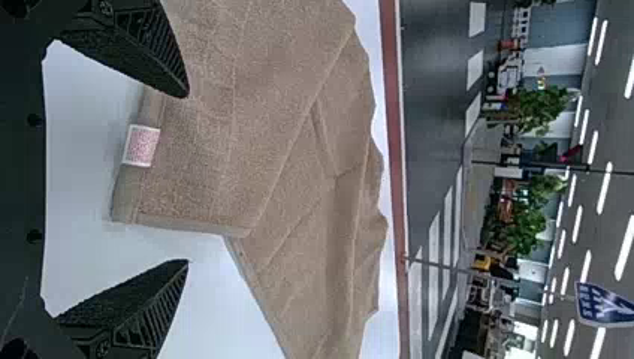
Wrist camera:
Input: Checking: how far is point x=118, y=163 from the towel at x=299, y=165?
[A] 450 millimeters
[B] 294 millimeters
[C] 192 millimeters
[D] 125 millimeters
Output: [C] 192 millimeters
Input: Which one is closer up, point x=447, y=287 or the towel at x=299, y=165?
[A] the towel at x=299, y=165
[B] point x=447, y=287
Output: [A] the towel at x=299, y=165
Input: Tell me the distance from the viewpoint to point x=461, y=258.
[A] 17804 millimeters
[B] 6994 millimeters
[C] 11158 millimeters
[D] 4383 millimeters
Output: [B] 6994 millimeters
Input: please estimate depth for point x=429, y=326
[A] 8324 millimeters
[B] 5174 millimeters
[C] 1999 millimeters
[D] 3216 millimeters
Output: [B] 5174 millimeters
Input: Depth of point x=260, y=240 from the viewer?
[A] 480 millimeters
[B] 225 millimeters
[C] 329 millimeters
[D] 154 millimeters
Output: [C] 329 millimeters
